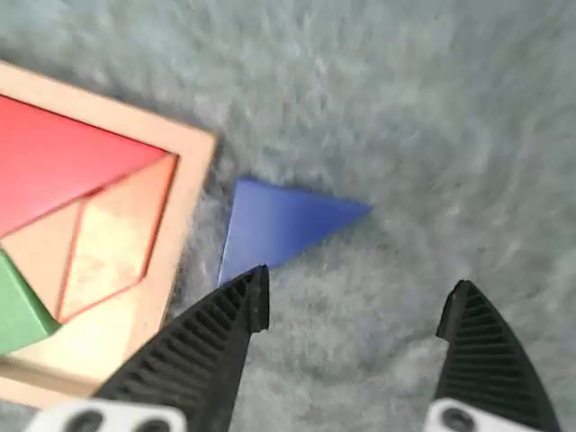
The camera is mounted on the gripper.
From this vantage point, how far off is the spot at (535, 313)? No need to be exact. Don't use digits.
sixteen centimetres
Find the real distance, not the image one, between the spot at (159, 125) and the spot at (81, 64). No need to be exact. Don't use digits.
four centimetres
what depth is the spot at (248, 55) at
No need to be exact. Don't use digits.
fourteen centimetres
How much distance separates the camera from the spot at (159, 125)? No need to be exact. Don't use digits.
fourteen centimetres
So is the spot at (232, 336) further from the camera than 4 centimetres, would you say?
yes
